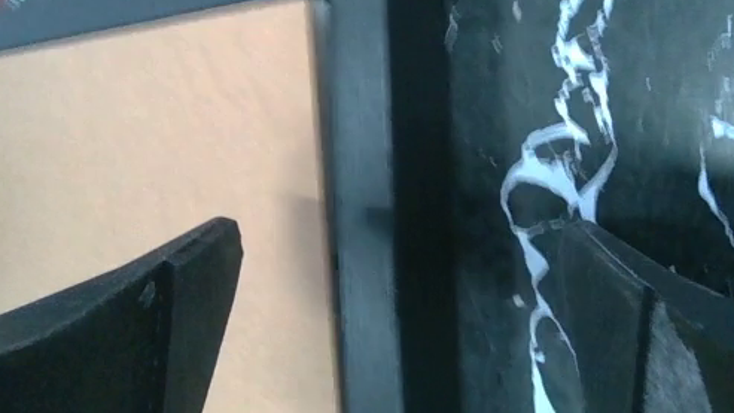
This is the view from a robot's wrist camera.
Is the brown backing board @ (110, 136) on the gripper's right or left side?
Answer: Left.
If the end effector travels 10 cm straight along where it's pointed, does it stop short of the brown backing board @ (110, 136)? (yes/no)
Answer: No.
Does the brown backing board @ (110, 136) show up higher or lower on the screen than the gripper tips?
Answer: Higher.
